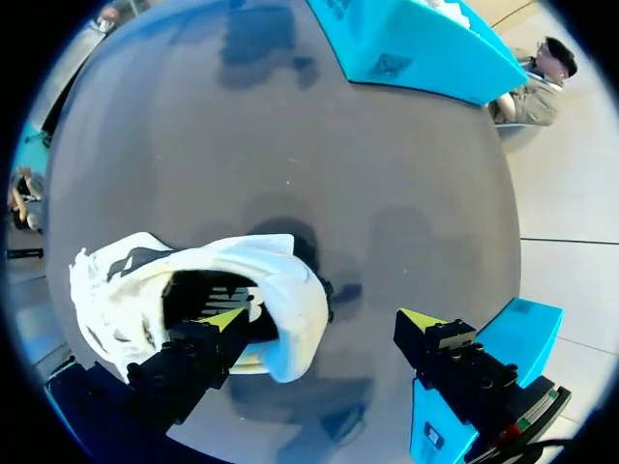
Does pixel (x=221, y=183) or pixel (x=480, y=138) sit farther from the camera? Measured from the camera, the farther of pixel (x=221, y=183) and pixel (x=480, y=138) is pixel (x=480, y=138).
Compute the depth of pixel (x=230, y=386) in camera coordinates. The distance between the lens and pixel (x=230, y=386) is 7 in.
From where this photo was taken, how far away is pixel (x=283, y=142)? The camera sees pixel (x=283, y=142) at a depth of 7 in.
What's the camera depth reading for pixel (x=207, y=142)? From the lens, pixel (x=207, y=142) is about 6 in away.
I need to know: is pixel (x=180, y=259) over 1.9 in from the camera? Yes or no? Yes.
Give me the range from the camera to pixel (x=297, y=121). The z-distance from the camera to pixel (x=297, y=121) is 7 in.
